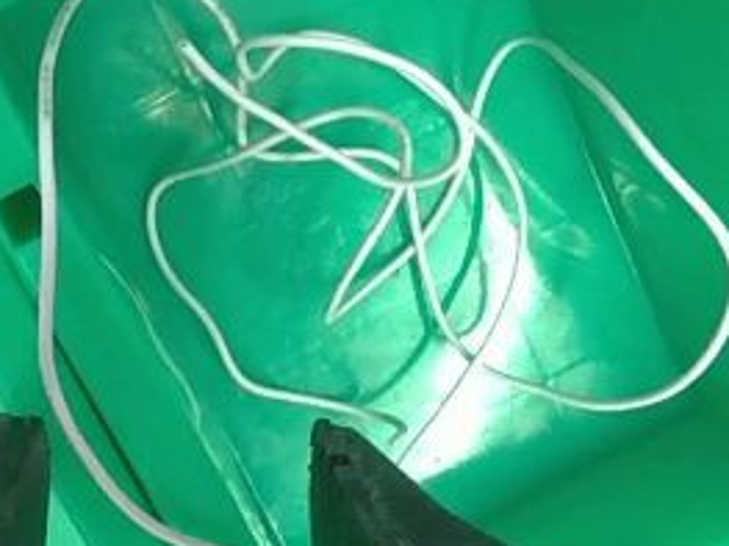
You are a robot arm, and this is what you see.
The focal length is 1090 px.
In camera coordinates, pixel column 661, row 422 has a depth of 25 cm.
From where the picture was taken, pixel column 48, row 45 is about 14 cm away.
In the depth comparison of pixel column 641, row 42 and pixel column 652, row 469, the closer one is pixel column 641, row 42.
